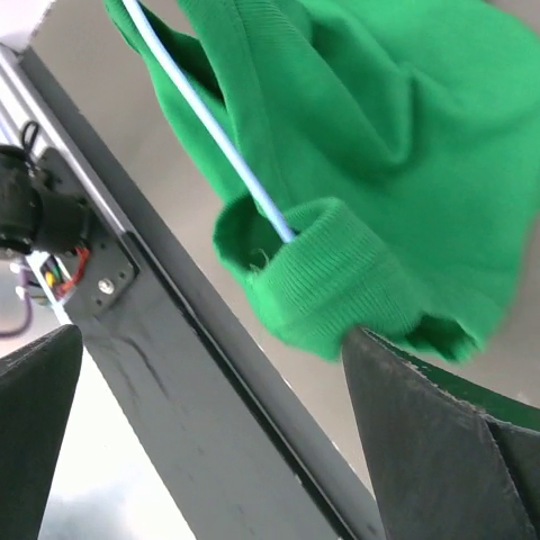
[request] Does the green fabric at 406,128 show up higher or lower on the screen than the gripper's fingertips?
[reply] higher
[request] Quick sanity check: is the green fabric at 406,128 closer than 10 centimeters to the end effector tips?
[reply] no
